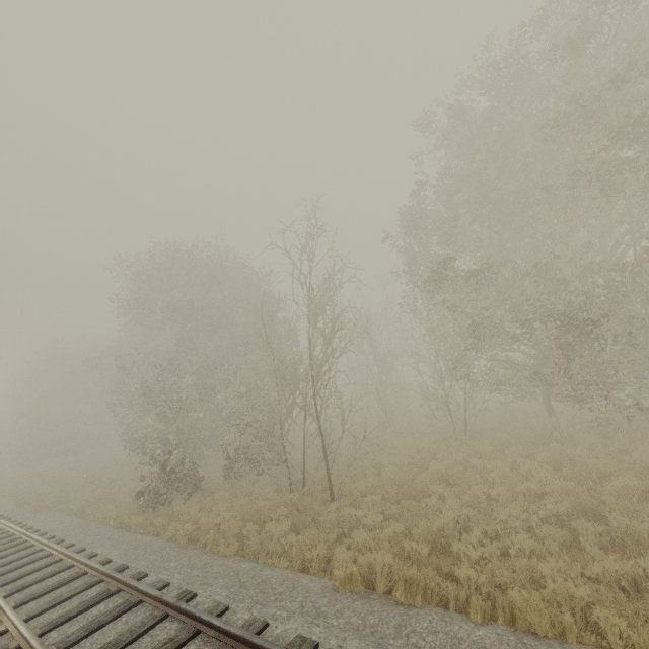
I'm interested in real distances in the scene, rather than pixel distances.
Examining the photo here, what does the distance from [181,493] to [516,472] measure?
548 inches

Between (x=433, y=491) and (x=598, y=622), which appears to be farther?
(x=433, y=491)

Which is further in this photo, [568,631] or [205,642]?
[205,642]

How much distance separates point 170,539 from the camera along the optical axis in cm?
1008

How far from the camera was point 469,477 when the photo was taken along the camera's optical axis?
9844 millimetres

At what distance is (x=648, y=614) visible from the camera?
413cm

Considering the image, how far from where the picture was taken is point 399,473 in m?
11.1

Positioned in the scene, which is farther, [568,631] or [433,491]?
[433,491]

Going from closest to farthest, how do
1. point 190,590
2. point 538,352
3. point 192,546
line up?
point 190,590
point 192,546
point 538,352

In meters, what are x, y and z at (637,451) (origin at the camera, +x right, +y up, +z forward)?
(8.97, -3.65, 9.30)

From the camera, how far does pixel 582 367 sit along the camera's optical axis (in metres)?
9.63

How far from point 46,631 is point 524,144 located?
20140 millimetres

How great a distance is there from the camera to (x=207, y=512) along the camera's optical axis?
12281mm

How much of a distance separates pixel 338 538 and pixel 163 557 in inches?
178

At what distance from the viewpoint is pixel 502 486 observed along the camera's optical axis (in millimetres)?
8938

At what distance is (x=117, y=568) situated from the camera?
775 cm

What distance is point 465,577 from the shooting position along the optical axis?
18.2 feet

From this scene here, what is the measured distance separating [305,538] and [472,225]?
16.1m

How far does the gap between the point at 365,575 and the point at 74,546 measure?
9743mm

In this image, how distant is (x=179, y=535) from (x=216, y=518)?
52.8 inches

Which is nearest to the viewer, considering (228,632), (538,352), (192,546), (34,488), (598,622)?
(598,622)

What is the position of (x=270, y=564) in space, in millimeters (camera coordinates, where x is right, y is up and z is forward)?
(-1247, -5514, 7461)

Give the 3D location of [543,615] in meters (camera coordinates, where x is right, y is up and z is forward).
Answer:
(2.90, -3.86, 4.31)
